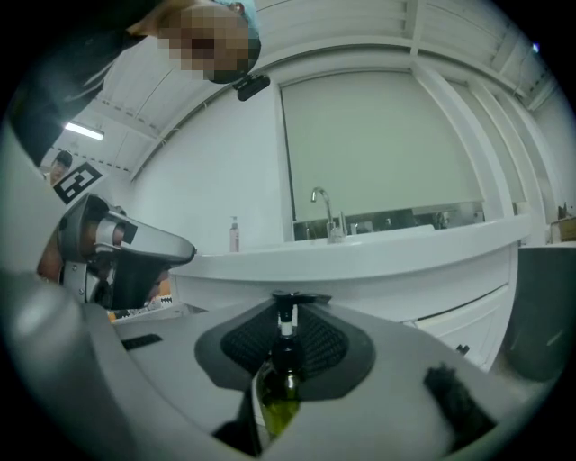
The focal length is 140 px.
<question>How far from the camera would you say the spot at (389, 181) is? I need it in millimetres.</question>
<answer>Around 722 mm.</answer>
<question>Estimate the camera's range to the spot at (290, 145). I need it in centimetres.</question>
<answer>Around 97.1 cm.</answer>
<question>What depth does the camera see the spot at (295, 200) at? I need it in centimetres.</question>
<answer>Around 91.3 cm.</answer>
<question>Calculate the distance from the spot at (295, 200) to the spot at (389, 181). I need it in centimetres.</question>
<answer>Around 63.2 cm.</answer>
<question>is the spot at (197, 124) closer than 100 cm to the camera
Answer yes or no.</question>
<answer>No.</answer>
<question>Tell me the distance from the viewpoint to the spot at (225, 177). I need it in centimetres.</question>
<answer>Around 92.8 cm.</answer>
